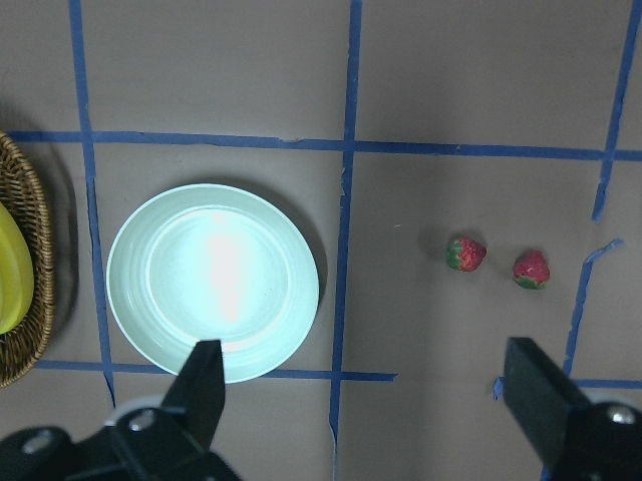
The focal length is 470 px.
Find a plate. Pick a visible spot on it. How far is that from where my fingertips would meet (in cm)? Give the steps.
Where the fingertips would meet: at (362, 352), depth ~ 15.9 cm
Plate: at (213, 282), depth ~ 45.6 cm
Ahead = object depth - fingertip depth = 45.6 - 15.9 = 29.7 cm
Right of the fingertips ~ -12.4 cm
Down from the fingertips ~ 0.4 cm
Distance = sqrt(ahead**2 + right**2 + down**2) = sqrt(29.7**2 + (-12.4)**2 + 0.4**2) = 32.2 cm
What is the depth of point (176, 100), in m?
0.417
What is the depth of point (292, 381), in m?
0.492
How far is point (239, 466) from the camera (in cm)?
52.1
